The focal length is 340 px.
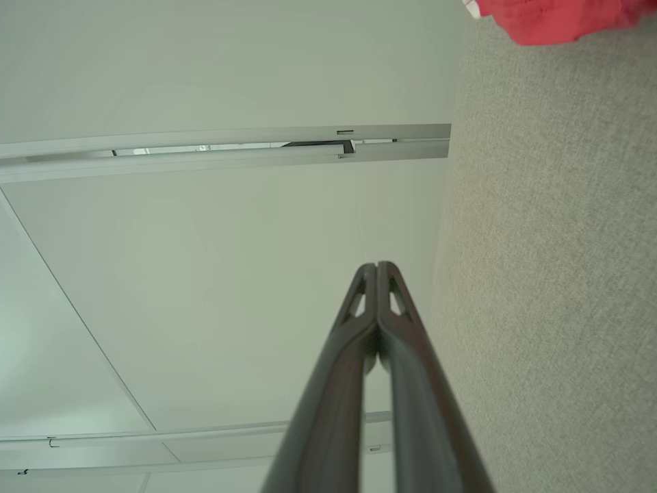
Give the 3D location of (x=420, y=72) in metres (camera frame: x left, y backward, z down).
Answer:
(-0.182, -0.651, -0.345)

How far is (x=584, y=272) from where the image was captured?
6.43 inches

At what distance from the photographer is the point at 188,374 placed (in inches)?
43.97

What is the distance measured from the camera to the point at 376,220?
2.691ft

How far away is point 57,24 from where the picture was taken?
0.623 metres

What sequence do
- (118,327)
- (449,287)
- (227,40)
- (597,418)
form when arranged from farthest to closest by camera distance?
(118,327) → (227,40) → (449,287) → (597,418)

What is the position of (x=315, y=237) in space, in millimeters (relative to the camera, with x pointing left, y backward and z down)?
(32, -849, -21)

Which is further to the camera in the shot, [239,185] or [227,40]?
[239,185]

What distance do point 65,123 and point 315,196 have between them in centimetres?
52.4

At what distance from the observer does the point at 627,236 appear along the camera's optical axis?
13.6 centimetres

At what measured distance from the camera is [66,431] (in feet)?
4.174

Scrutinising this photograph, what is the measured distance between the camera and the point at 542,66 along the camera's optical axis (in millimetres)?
190

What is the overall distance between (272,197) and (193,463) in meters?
1.235

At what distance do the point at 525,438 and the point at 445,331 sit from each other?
0.603ft

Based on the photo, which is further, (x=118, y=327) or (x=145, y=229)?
(x=118, y=327)

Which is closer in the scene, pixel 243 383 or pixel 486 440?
pixel 486 440

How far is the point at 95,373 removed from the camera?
1094mm

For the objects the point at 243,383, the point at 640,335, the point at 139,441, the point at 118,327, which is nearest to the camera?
the point at 640,335

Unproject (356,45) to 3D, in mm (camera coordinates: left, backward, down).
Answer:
(-52, -632, -380)

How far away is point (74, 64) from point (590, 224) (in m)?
0.855

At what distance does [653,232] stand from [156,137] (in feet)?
2.645

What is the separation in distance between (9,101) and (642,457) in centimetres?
102.8

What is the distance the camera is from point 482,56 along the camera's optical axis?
283 mm
